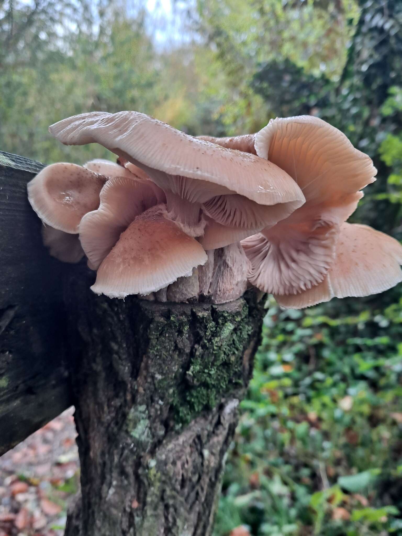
How far does the wavy mushroom cap at x=193, y=169 lie from the point of view of this shot?
Answer:
175 mm.
The length of the wavy mushroom cap at x=193, y=169 is what?
Answer:
118 mm.
